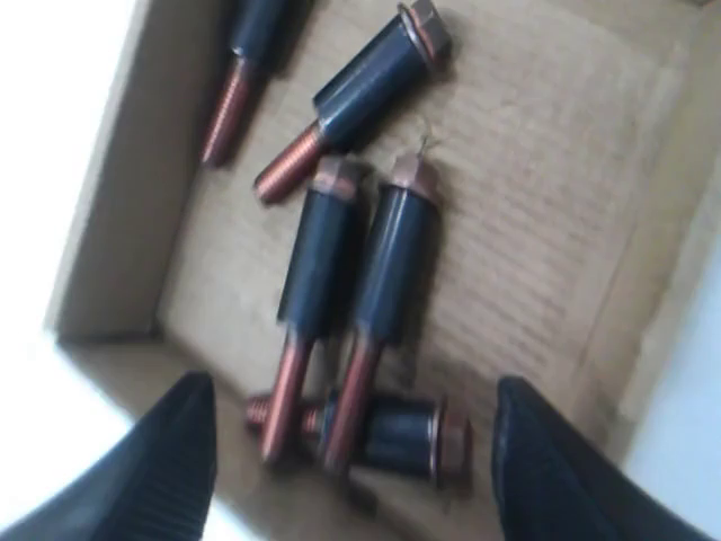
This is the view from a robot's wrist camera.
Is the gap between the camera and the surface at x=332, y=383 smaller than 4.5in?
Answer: No.
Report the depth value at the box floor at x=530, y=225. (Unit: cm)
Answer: 16.6cm.
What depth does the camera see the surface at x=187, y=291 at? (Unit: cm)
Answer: 21.3cm.
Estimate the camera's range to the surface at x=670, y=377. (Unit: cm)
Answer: 15.1cm.
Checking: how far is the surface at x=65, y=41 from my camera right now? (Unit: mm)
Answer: 222mm.
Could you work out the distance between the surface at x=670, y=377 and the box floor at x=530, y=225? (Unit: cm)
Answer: 5.5cm.
